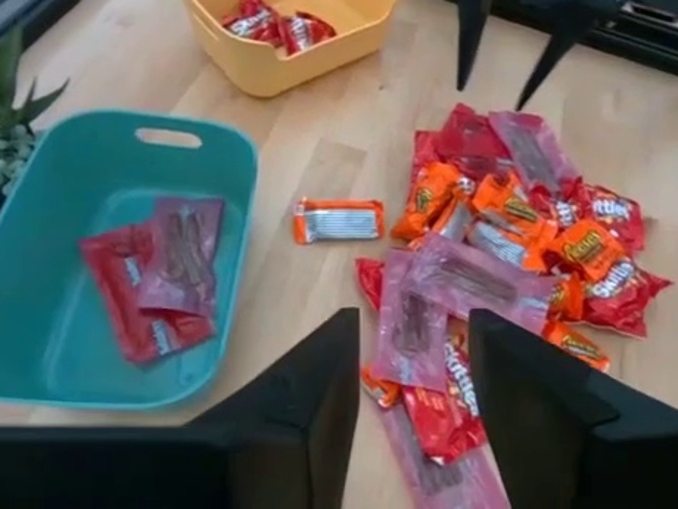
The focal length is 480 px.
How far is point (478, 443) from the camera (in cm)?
33.6
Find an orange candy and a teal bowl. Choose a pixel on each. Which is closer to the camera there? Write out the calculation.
Orange candy: at (588, 250), depth: about 41.3 cm
Teal bowl: at (31, 353), depth: about 31.3 cm
Depths: 31.3 < 41.3
Closer: teal bowl
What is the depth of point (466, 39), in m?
0.31
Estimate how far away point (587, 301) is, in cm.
39.6
